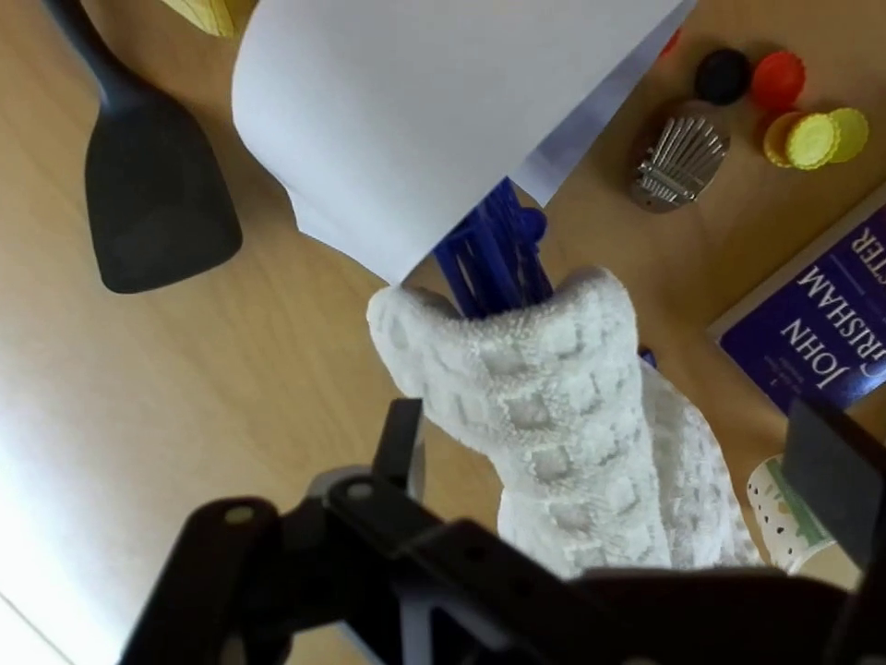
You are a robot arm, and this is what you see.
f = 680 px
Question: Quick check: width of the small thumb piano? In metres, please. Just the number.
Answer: 0.041

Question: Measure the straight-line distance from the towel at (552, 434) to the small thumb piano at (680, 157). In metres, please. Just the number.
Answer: 0.248

